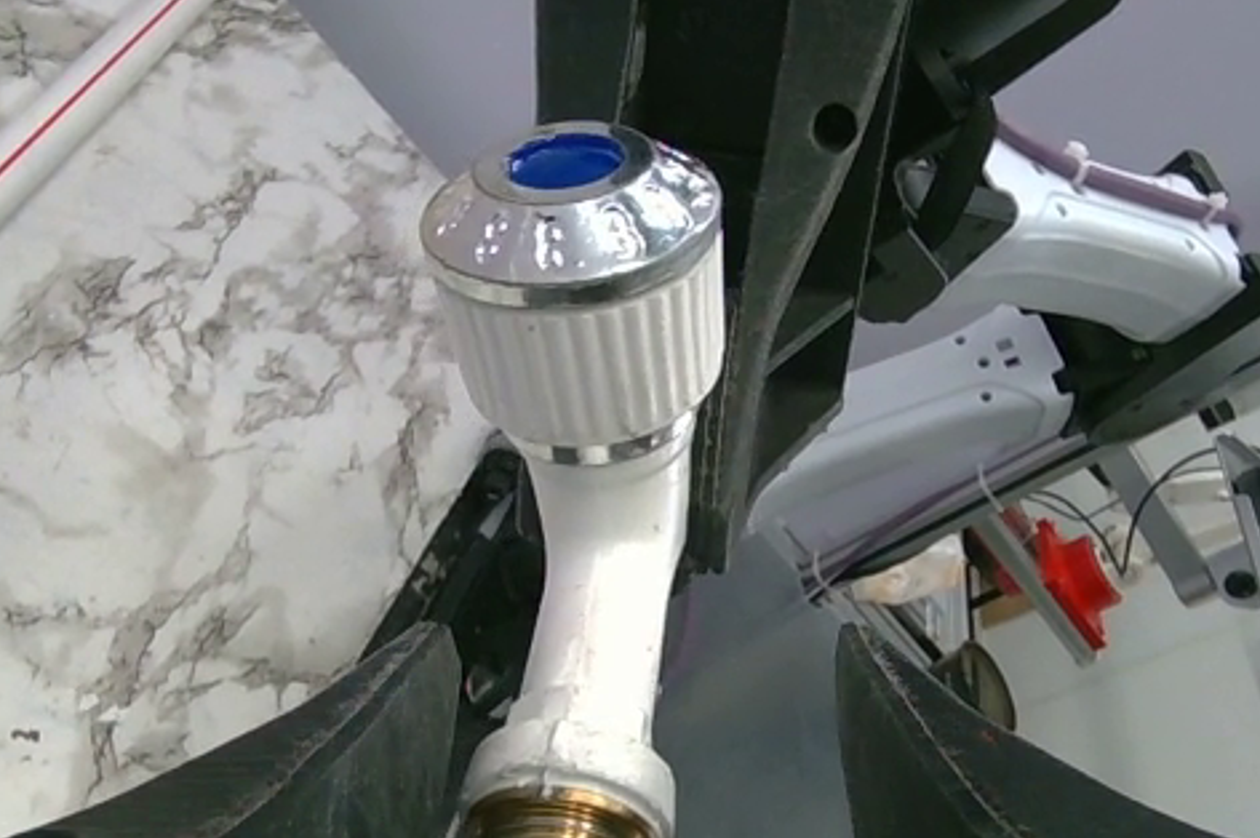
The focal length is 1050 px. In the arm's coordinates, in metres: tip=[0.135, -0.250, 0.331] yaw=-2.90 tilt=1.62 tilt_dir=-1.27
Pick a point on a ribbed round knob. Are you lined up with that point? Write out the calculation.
Ribbed round knob: at (572, 246)
Where the gripper would land if lowered straight down: (644, 647)
Offset right in the picture: about -0.046 m
Offset up in the picture: about 0.015 m
Picture right, in the arm's axes = (cos(yaw), sin(yaw)) = (cos(-2.90), sin(-2.90)) = (-0.971, -0.239)
Picture up, in the arm's axes = (-sin(yaw), cos(yaw)) = (0.239, -0.971)
Move = offset right * picture right + offset up * picture up = -0.046 * (-0.971, -0.239) + 0.015 * (0.239, -0.971) = (0.048, -0.004) m
New position = tip + move = (0.135, -0.250) + (0.048, -0.004) = (0.183, -0.254) m
Length of the move = sqrt(0.048^2 + (-0.004)^2) = 0.048 m
Lined up (within 0.02 m)? 0.048 >= 0.02, so no
